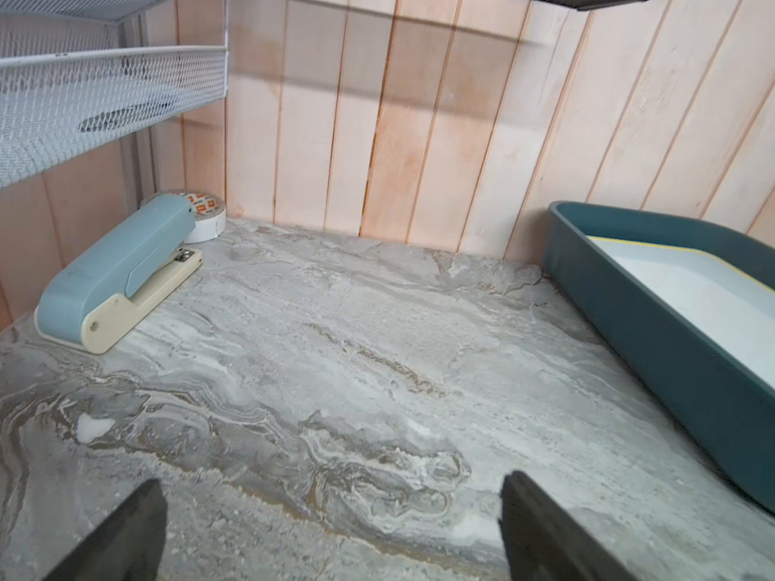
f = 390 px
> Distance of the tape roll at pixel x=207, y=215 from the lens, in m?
0.438 m.
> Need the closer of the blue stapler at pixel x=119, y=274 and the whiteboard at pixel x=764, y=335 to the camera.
The blue stapler.
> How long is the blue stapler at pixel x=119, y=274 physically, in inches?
5.9 in.
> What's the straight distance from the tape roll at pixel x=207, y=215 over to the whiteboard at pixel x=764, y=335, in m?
0.561 m.
